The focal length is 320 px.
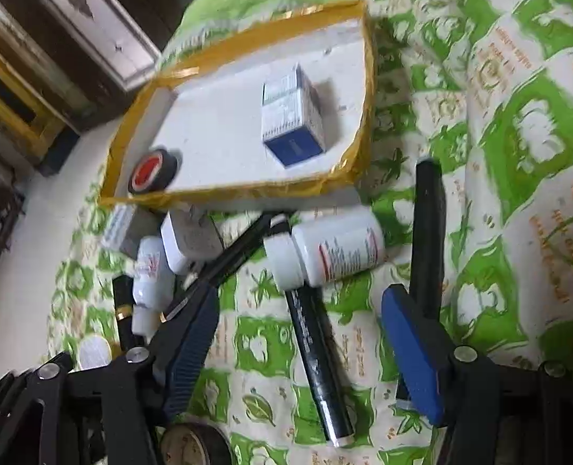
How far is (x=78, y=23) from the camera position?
123.1cm

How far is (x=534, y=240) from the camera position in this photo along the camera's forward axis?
7.5 centimetres

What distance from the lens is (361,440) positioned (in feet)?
0.463

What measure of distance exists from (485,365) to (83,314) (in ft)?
1.103

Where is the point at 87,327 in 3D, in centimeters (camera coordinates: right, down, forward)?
(-19.8, 9.9, 26.8)

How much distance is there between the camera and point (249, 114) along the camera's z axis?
29.3 cm

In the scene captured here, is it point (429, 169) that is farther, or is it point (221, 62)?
point (221, 62)

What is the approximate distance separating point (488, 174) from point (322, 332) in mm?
118

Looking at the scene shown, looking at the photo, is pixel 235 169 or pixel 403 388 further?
pixel 235 169

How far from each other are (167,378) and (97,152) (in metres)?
2.272

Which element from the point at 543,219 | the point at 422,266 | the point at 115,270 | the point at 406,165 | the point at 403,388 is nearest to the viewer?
the point at 543,219

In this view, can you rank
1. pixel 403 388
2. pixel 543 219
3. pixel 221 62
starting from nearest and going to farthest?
pixel 543 219 → pixel 403 388 → pixel 221 62

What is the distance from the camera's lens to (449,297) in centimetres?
15.0

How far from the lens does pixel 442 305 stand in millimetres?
151

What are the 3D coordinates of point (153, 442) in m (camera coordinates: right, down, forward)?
(-0.027, 0.043, 0.051)

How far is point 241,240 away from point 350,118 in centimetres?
12.1

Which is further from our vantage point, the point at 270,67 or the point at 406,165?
the point at 270,67

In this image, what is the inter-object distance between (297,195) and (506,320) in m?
0.140

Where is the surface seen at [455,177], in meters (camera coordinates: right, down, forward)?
(0.101, -0.032, 0.173)

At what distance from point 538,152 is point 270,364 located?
172 mm

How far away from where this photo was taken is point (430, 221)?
16.7 centimetres

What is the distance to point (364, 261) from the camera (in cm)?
16.6

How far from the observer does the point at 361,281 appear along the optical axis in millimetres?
180
